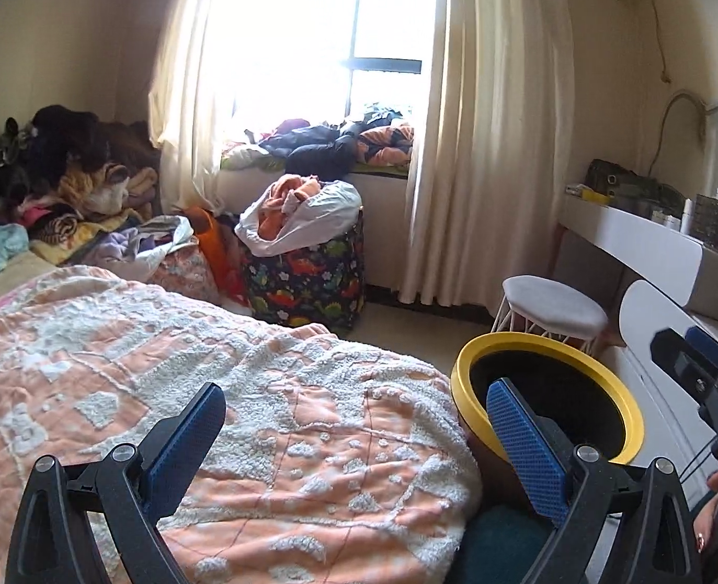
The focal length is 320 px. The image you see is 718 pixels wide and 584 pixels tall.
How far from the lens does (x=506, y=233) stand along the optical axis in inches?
49.68

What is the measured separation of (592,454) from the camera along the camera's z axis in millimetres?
59

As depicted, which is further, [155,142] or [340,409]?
[155,142]

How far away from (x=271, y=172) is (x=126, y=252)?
2.741 ft

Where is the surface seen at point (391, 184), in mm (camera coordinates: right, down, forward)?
(147, -483, 1398)

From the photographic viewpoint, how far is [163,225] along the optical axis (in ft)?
4.244

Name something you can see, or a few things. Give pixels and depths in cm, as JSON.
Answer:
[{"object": "orange-and-white blanket", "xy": [259, 416], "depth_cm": 28.6}, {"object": "dinosaur-print hamper", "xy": [311, 280], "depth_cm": 118.9}]

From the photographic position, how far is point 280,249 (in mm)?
1113

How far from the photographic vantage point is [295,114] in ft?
6.331

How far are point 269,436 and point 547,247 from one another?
1.387m

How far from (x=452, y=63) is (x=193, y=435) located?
140.8cm

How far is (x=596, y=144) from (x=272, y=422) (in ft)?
5.260

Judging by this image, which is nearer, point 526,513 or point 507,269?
point 526,513

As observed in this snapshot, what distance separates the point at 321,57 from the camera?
1.848m

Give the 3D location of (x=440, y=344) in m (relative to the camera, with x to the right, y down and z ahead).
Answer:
(0.352, 0.225, 1.347)

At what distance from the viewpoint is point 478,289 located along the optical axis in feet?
4.651

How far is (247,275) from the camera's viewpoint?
1297mm

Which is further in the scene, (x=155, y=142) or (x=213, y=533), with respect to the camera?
(x=155, y=142)
